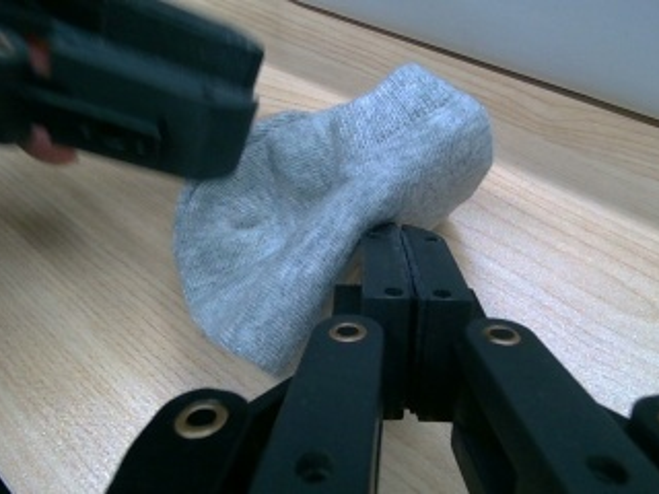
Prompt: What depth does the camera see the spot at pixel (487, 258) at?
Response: 5.3in.

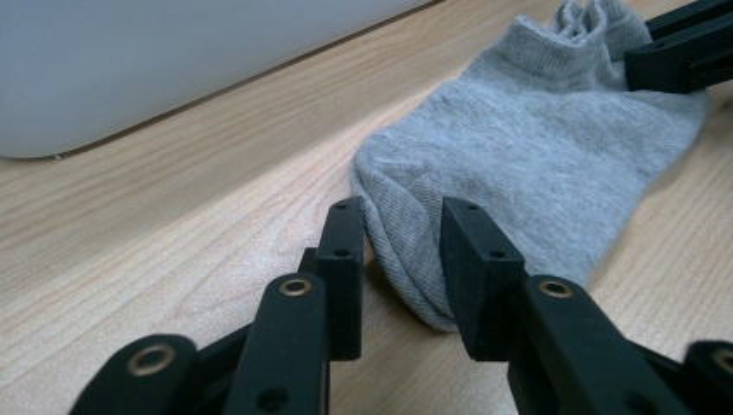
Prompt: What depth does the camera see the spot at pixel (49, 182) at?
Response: 4.8in.

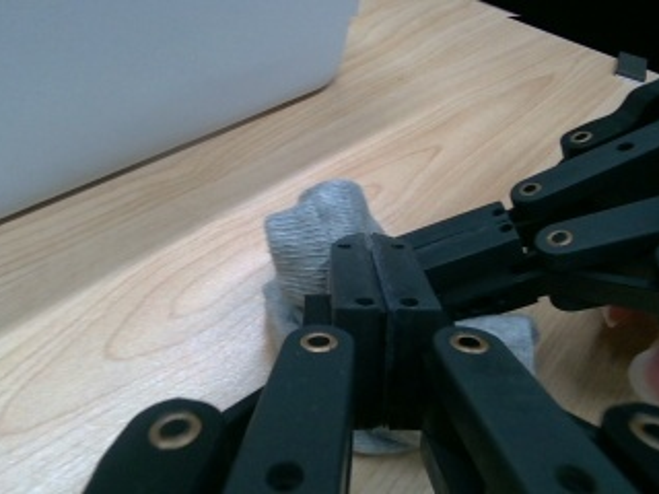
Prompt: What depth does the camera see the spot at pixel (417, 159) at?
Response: 8.5in.

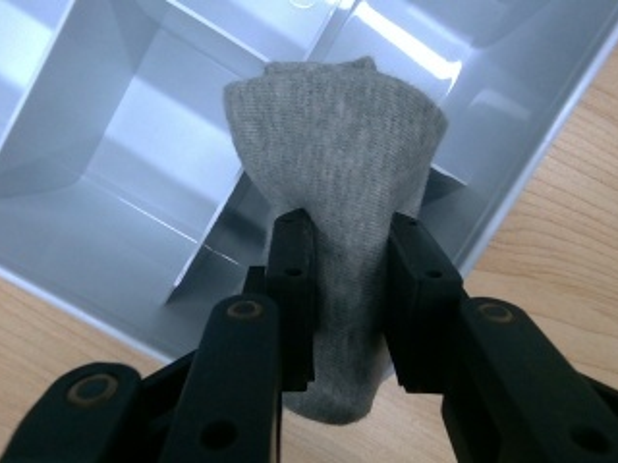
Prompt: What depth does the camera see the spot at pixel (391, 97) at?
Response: 3.1in.

